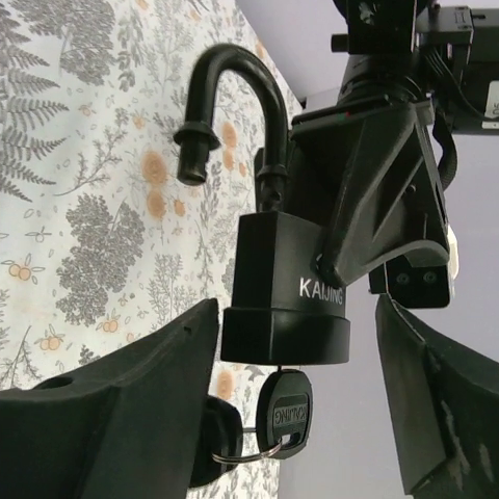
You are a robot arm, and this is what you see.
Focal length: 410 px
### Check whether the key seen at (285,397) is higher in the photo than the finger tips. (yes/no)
no

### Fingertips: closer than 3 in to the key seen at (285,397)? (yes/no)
yes

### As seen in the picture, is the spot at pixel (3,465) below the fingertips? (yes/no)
yes

